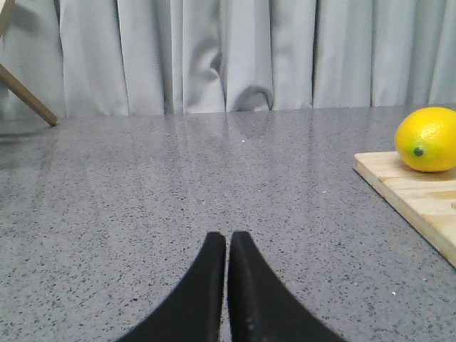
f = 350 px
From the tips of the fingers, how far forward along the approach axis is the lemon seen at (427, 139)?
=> Approx. 21 centimeters.
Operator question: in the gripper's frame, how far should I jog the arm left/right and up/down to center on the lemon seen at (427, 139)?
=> Right by 19 centimeters, then down by 3 centimeters.
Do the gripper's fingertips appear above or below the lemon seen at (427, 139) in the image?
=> Below.
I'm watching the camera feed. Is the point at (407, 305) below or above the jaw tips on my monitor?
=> Below.
